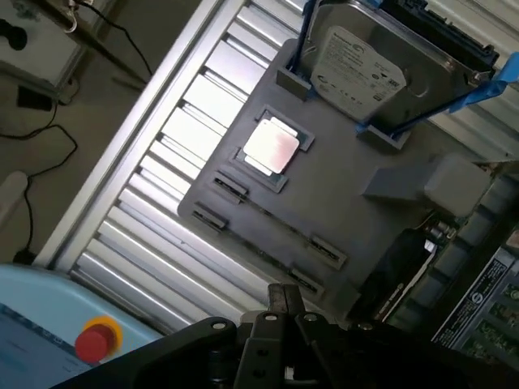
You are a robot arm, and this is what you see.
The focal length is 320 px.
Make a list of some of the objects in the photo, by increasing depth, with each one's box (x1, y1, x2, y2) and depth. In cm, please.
- gray plastic block: [364, 153, 491, 217], 17.3 cm
- silver hard drive: [299, 0, 498, 133], 19.8 cm
- green circuit board: [489, 302, 519, 331], 27.1 cm
- green circuit board: [476, 320, 519, 357], 27.7 cm
- gray plastic block: [358, 126, 411, 154], 27.9 cm
- gray plastic block: [276, 67, 311, 100], 28.1 cm
- green circuit board: [461, 337, 499, 364], 28.4 cm
- silver CPU chip: [243, 118, 300, 175], 29.7 cm
- gray plastic block: [491, 177, 517, 199], 31.5 cm
- gray plastic block: [481, 190, 509, 215], 31.5 cm
- gray plastic block: [458, 212, 494, 246], 31.7 cm
- gray plastic block: [434, 243, 469, 278], 31.9 cm
- gray plastic block: [410, 276, 444, 307], 32.2 cm
- gray plastic block: [395, 306, 422, 330], 32.3 cm
- gray plastic block: [387, 316, 414, 331], 32.4 cm

